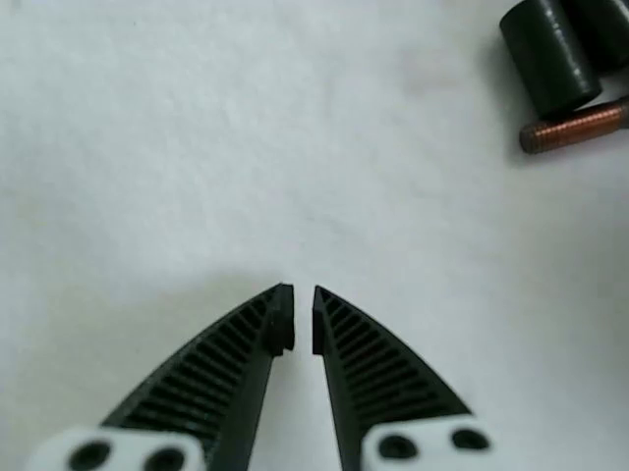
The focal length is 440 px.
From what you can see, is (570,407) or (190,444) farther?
(570,407)

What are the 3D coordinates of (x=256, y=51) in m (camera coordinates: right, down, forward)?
(-0.020, -0.063, 0.154)

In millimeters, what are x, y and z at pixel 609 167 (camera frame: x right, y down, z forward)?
(92, -21, 140)

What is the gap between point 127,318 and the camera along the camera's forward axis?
0.143 m

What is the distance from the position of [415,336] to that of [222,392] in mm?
68

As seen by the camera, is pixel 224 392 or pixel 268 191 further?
pixel 268 191

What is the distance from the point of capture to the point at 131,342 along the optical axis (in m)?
0.142

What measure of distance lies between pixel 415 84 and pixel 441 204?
0.136 ft

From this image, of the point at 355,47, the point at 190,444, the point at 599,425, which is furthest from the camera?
the point at 355,47

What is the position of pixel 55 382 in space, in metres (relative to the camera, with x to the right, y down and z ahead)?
(-0.083, 0.047, 0.142)

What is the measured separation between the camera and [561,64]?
129 millimetres

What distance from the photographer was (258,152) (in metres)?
0.148

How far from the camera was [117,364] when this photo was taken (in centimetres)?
14.1

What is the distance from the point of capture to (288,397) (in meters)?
0.136

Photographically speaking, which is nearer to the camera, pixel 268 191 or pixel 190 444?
pixel 190 444

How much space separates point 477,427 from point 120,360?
11.1cm

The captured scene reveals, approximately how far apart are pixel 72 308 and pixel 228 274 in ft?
0.171

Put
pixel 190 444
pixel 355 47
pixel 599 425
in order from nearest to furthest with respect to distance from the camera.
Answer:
pixel 190 444 < pixel 599 425 < pixel 355 47

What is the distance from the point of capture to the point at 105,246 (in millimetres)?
147

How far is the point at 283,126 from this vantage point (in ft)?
0.489

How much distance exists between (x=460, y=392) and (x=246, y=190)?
92mm

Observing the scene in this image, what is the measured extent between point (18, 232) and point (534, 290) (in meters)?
0.168

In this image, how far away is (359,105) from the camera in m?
0.148
